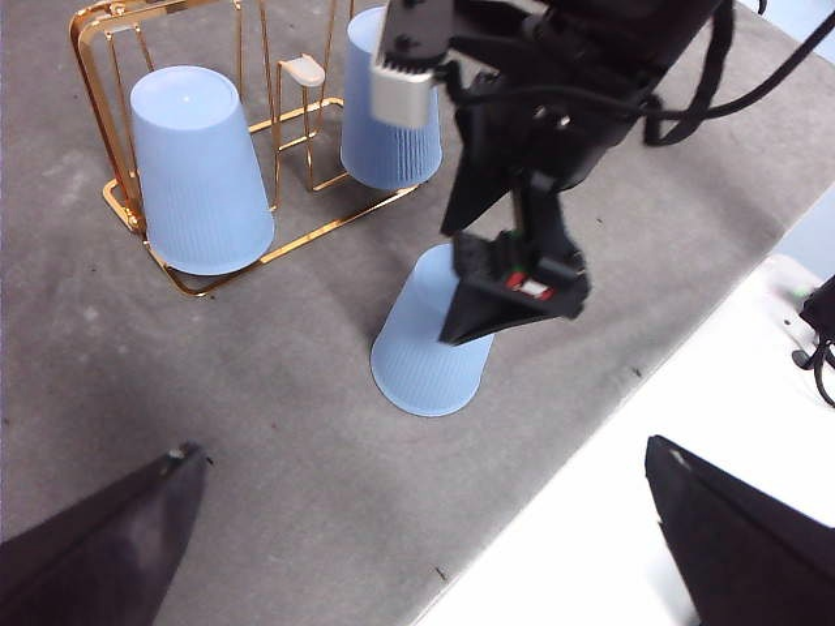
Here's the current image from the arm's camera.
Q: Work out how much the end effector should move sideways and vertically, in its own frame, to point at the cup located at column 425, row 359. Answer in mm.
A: left 2 millimeters, down 89 millimeters
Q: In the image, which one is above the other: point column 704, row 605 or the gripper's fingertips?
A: the gripper's fingertips
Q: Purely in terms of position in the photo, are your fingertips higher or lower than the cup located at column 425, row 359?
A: lower
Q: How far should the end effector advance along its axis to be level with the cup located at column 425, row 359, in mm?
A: 239 millimeters
